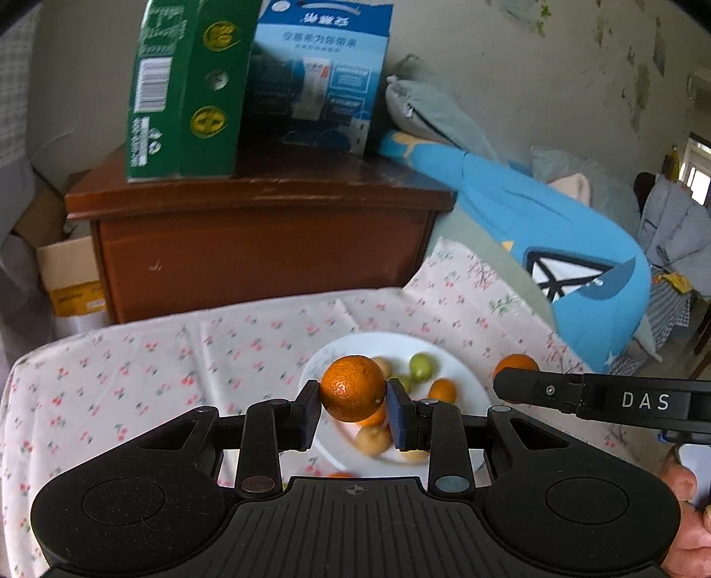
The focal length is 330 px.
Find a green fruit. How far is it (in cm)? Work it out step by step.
Position in the image: (421, 364)
Opposite edges: (419, 353), (425, 380)
Apparent size = √((425 - 419)² + (380 - 353)²) = 28 px
Actual size ≈ 3.1 cm
Depth = focal length · actual size / apparent size = 330 · 3.1 / 28 = 36.5 cm
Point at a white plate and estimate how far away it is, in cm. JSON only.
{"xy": [334, 436], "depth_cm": 27.6}
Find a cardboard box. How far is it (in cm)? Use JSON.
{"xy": [193, 45], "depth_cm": 20.1}
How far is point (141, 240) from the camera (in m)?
0.30
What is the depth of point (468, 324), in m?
0.44
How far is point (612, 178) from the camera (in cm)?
113.3
